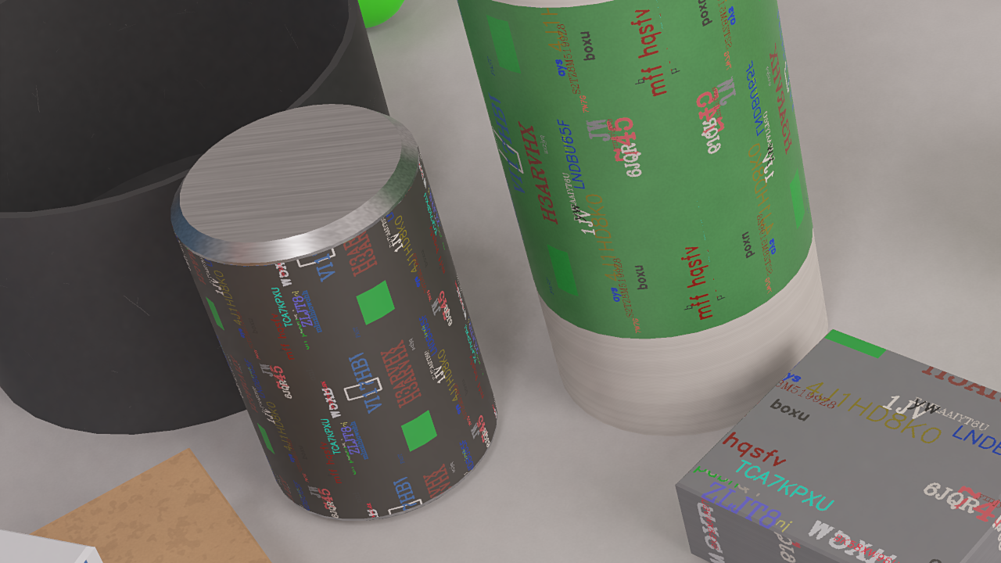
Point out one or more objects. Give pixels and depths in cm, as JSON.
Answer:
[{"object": "can", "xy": [339, 309], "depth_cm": 54.9}]

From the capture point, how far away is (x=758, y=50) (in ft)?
1.770

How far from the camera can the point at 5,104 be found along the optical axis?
2.415 feet

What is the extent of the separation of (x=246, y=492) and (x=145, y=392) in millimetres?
52

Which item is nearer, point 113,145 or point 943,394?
point 943,394

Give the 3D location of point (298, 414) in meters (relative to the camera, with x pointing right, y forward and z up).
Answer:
(-0.059, 0.575, -0.039)

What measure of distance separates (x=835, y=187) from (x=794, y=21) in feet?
0.369

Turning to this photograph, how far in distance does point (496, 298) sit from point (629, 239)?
0.127m

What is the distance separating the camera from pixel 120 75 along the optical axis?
2.492 ft

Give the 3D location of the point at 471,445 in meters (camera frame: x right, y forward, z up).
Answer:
(-0.009, 0.602, -0.050)

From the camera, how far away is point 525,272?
68.4 cm

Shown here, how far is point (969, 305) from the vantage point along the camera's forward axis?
62.0cm

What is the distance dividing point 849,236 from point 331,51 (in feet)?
0.670

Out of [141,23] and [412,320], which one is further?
[141,23]

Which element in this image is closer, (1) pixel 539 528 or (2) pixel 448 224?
(1) pixel 539 528

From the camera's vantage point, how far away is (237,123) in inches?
30.58

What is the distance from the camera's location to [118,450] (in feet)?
2.160

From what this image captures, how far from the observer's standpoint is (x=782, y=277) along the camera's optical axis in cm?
58.2
